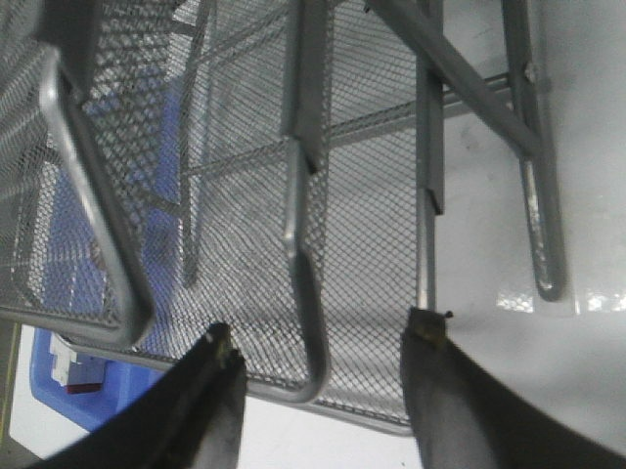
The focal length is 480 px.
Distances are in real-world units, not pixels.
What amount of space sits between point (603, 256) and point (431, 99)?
9.3 centimetres

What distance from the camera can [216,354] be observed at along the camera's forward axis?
9.5cm

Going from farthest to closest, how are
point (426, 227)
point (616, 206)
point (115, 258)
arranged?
point (616, 206) > point (426, 227) > point (115, 258)

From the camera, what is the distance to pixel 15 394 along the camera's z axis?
65.0 centimetres

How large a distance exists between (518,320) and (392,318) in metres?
0.062

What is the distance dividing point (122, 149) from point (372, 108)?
196 mm

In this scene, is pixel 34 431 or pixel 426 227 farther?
pixel 34 431

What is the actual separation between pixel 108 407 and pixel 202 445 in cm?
42.2

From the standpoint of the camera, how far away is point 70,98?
83mm

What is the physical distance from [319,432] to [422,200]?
168 mm

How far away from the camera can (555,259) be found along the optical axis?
0.195m

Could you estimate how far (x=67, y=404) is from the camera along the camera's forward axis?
455mm

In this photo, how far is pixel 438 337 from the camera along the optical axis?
3.87 inches

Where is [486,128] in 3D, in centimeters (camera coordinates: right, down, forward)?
(8.4, -4.5, 23.1)

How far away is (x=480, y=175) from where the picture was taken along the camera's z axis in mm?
229

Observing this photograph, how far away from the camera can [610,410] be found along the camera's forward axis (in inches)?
6.99

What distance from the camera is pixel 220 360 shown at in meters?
0.094

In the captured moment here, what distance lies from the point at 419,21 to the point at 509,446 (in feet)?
0.406

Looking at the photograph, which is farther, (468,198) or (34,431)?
(34,431)

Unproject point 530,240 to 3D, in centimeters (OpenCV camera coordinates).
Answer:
(9.2, 0.7, 20.1)

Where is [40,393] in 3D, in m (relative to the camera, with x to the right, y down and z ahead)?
(-0.281, 0.178, 0.508)

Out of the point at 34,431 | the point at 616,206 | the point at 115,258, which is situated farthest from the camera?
the point at 34,431

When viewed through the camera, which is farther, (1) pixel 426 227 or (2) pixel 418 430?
(1) pixel 426 227
